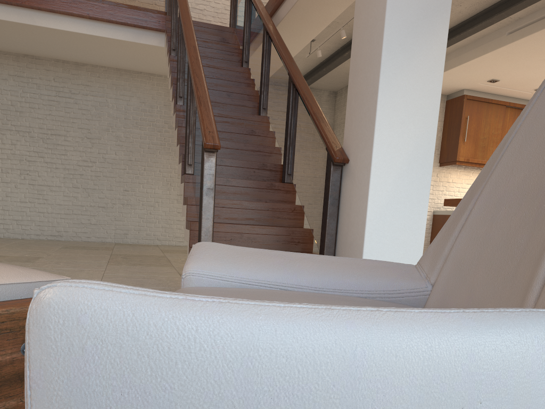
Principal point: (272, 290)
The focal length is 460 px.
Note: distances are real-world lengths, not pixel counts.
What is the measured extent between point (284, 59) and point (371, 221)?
2.18 m

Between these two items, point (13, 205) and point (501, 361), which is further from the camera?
point (13, 205)

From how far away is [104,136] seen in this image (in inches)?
304

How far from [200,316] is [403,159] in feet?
9.24

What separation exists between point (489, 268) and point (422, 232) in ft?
7.41

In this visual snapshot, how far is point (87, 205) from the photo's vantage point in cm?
783

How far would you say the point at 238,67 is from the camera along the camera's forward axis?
578 centimetres

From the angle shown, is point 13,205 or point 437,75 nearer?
point 437,75

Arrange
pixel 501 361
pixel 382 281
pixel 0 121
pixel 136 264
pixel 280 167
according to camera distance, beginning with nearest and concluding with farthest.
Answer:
1. pixel 501 361
2. pixel 382 281
3. pixel 280 167
4. pixel 136 264
5. pixel 0 121

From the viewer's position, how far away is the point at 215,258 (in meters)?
1.27

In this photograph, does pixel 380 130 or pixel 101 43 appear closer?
pixel 380 130

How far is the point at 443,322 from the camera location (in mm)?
487

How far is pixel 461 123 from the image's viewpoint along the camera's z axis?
24.2ft

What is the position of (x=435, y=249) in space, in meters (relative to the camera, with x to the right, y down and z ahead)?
(0.41, -0.11, 1.18)

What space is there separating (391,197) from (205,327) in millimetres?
2752

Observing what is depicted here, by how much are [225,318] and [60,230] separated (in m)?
8.21

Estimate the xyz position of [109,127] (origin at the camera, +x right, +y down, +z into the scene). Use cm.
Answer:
(-272, -272, 773)

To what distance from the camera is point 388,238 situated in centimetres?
302

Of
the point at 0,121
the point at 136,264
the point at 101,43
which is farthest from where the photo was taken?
the point at 0,121

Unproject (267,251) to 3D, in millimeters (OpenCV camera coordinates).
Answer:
(-15, -114, 1341)

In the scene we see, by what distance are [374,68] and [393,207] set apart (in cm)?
86

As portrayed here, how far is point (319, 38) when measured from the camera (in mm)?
6279

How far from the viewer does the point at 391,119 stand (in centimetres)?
288
